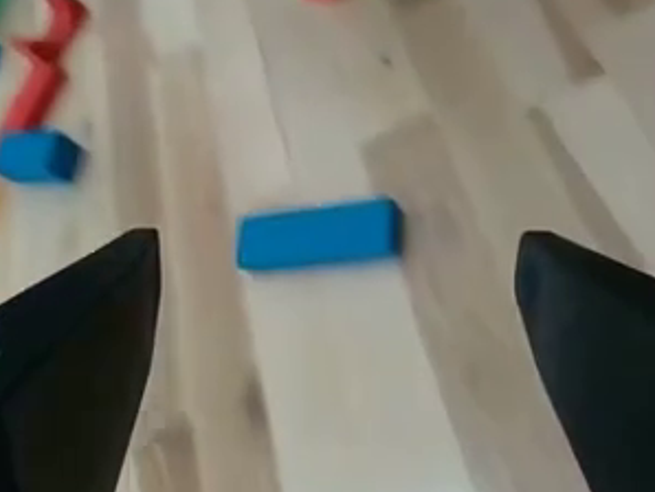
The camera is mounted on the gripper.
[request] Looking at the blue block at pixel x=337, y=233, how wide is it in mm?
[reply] ~29 mm.
